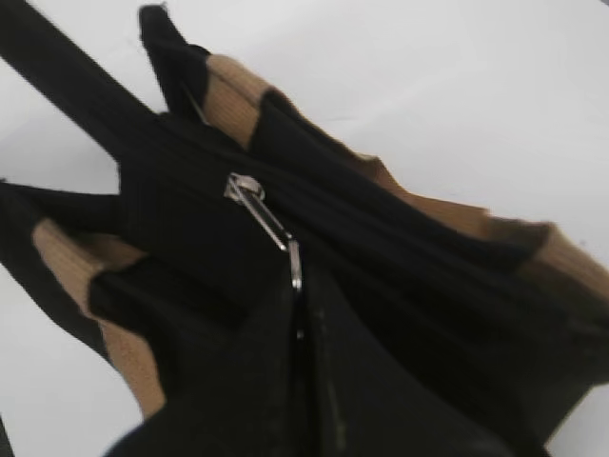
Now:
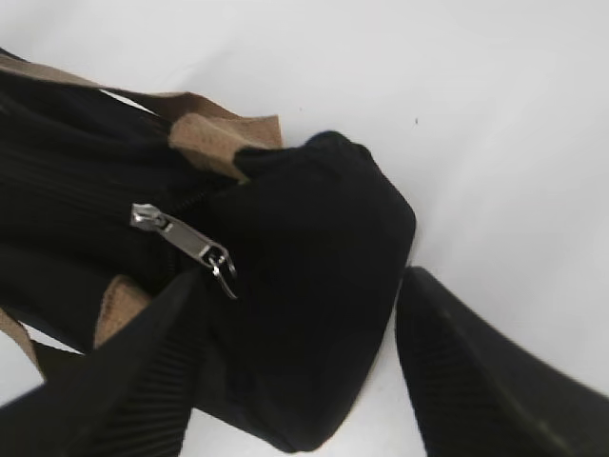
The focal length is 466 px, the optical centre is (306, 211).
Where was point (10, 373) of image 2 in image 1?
[62, 387]
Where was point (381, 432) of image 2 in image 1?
out of view
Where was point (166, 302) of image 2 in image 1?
on the gripper
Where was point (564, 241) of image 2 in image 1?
out of view
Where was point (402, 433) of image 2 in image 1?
out of view
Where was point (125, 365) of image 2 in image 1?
on the gripper
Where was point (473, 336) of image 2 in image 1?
on the gripper
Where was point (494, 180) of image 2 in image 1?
out of view
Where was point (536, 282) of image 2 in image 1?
out of view
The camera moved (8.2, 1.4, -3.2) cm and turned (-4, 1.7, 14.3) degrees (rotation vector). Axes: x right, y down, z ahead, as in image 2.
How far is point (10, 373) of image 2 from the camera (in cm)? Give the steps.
Match in image 1: (62, 387)
Lens distortion: small
With the camera's turn undone = (62, 387) rotated by (4, -1.7, -14.3) degrees = (98, 408)
Disparity in x = 98 - 10 = 88 px
Pixels from centre = 98 - 306 = -208 px
Depth = (focal length * move right - pixels from centre * move ahead) / disparity = (466 * 8.2 - (-208) * (-3.2)) / 88 = (3821.2 - 665.6) / 88 = 3155.6 / 88 = 35.9 cm
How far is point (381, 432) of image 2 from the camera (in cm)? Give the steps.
Match in image 1: out of view, so can't triangulate
Depth ~ 27.6 cm
